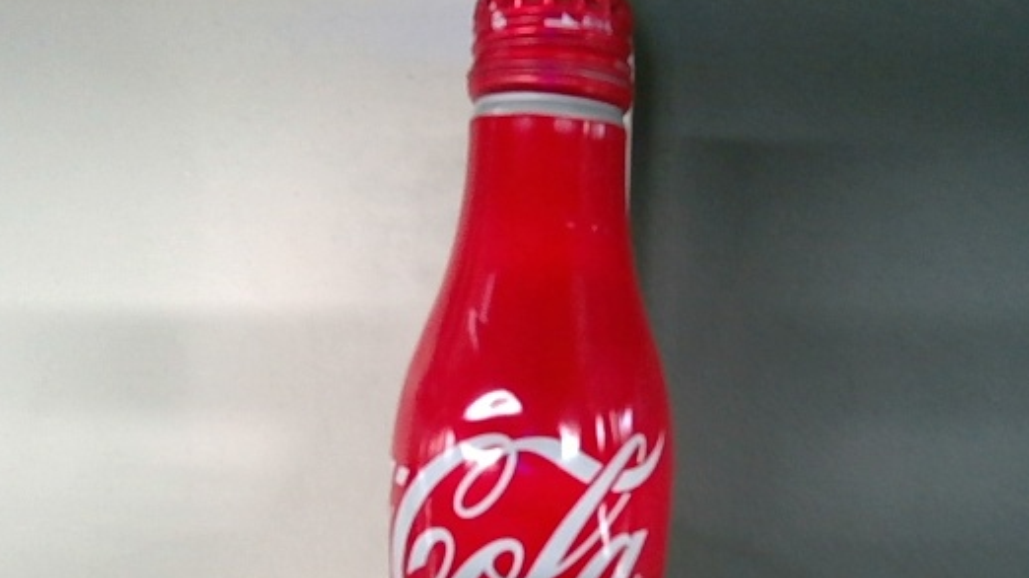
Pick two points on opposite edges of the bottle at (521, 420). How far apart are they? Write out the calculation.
Actual size ≈ 4.5 cm
Edges: (397, 418), (669, 424)
Size in pixels = √((669 − 397)² + (424 − 418)²) = 272 px
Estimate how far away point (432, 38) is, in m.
0.220
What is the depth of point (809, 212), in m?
0.225
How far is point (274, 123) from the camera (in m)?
0.226
